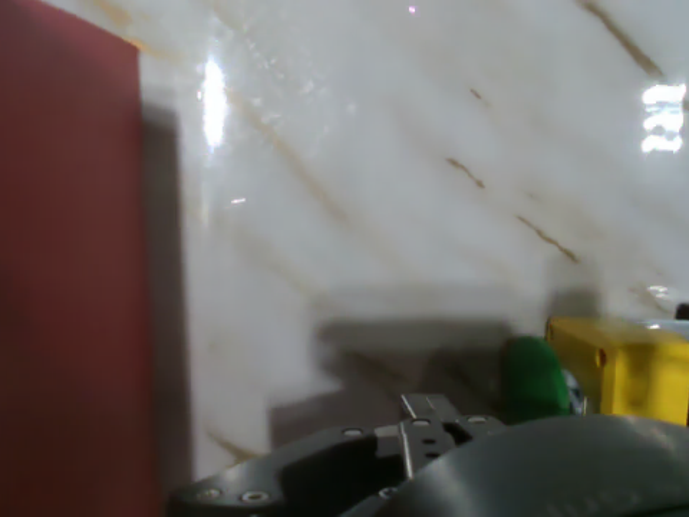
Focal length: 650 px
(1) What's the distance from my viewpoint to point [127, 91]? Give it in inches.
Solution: Maybe 11.2 in.
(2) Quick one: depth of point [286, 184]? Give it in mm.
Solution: Depth: 308 mm.
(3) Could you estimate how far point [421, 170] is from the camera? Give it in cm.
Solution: Estimated at 31.5 cm.
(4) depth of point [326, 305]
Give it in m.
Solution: 0.316 m, roughly.
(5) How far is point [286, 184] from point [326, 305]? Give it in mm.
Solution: roughly 62 mm
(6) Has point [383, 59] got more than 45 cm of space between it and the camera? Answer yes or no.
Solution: No
